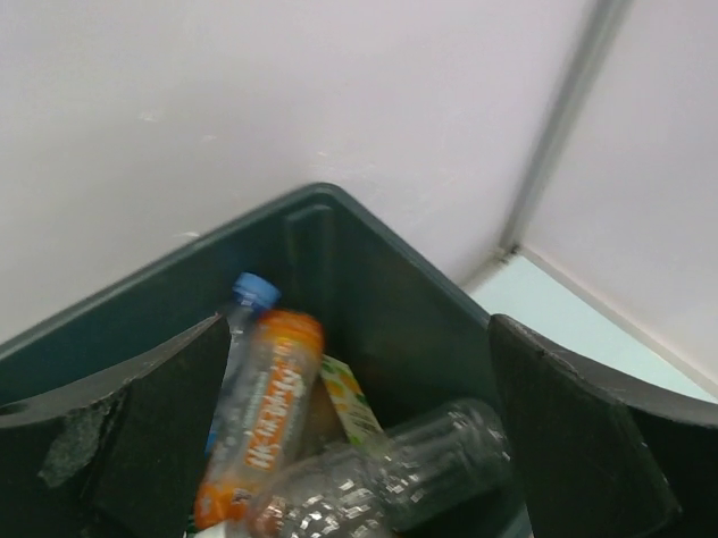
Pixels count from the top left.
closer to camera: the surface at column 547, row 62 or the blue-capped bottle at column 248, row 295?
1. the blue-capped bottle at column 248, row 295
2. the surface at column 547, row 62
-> 1.
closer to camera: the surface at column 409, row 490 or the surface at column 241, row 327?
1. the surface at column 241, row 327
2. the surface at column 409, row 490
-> 2.
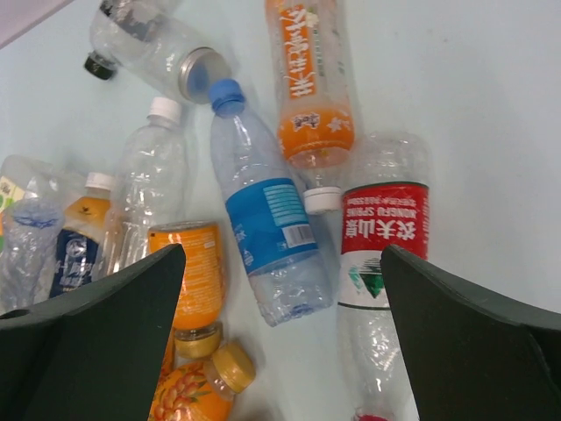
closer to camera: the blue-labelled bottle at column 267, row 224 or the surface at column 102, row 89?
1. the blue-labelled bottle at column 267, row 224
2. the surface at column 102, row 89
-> 1.
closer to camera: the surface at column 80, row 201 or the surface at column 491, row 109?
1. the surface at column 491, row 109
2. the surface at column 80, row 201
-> 1.
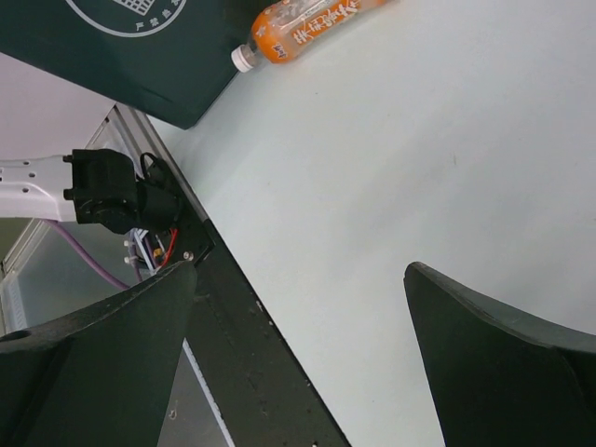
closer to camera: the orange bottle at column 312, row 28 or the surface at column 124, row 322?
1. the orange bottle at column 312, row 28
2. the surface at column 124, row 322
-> 2.
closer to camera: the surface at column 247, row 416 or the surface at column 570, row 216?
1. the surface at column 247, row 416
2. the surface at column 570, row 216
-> 2.
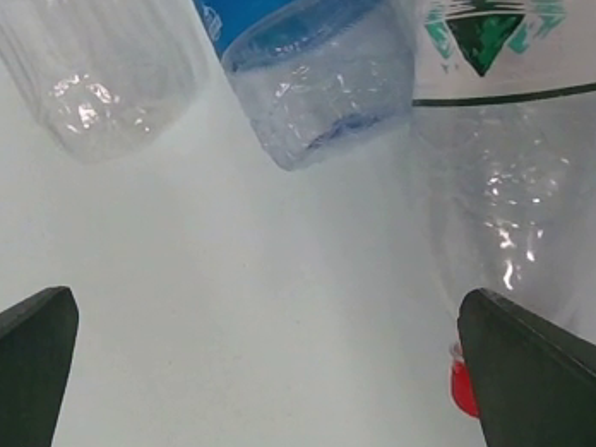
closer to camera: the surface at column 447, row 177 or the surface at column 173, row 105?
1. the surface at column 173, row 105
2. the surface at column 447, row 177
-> 2.
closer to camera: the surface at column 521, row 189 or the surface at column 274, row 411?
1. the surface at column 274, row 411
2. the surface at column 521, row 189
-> 2.
